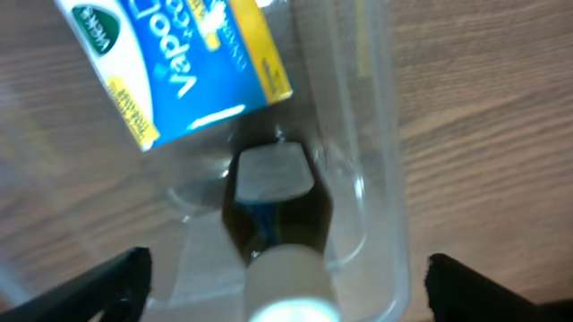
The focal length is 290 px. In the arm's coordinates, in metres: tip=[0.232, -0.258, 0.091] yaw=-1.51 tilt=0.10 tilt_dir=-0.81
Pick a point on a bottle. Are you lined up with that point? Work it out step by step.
Bottle: pixel (277, 208)
Going straight down, the gripper lands at: (284, 264)
Gap right in the image ~ -0.002 m
Gap up in the image ~ 0.006 m
Image right, in the arm's axes = (cos(yaw), sin(yaw)) = (cos(-1.51), sin(-1.51)) = (0.061, -0.998)
Image up, in the arm's axes = (-sin(yaw), cos(yaw)) = (0.998, 0.061)
Move = gap right * image right + gap up * image up = -0.002 * (0.061, -0.998) + 0.006 * (0.998, 0.061) = (0.006, 0.002) m
New position = tip + move = (0.232, -0.258) + (0.006, 0.002) = (0.238, -0.256) m
Length of the move = sqrt(0.006**2 + 0.002**2) = 0.006 m
Lined up (within 0.02 m)? 0.006 < 0.02, so yes
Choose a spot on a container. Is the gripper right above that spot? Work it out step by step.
Container: pixel (100, 198)
Going straight down, the gripper lands at: (284, 264)
Gap right in the image ~ -0.117 m
Gap up in the image ~ -0.029 m (as if seen from straight overhead; perspective puts the point's pixel above the landing spot)
Image right, in the arm's axes = (cos(yaw), sin(yaw)) = (cos(-1.51), sin(-1.51)) = (0.061, -0.998)
Image up, in the arm's axes = (-sin(yaw), cos(yaw)) = (0.998, 0.061)
Move = gap right * image right + gap up * image up = -0.117 * (0.061, -0.998) + (-0.029) * (0.998, 0.061) = (-0.036, 0.115) m
New position = tip + move = (0.232, -0.258) + (-0.036, 0.115) = (0.196, -0.143) m
Length of the move = sqrt((-0.036)**2 + 0.115**2) = 0.121 m
Lined up (within 0.02 m)? 0.121 >= 0.02, so no
